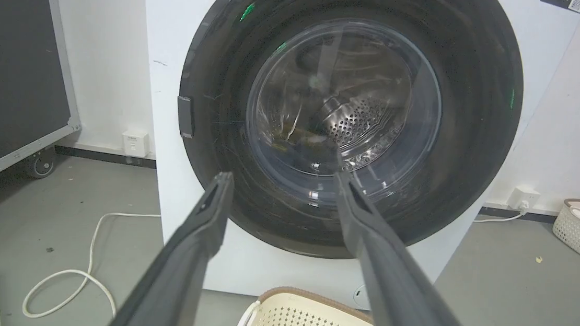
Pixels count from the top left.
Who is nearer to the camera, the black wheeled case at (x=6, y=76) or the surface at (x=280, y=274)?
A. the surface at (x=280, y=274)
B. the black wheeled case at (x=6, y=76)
A
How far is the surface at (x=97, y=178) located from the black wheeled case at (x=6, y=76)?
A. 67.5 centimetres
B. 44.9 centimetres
B
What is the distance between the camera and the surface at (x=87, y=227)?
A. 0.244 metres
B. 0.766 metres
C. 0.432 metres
B
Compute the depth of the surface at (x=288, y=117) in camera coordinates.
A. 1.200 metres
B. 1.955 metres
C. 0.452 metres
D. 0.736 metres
C
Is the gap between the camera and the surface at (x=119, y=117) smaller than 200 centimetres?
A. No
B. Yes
B
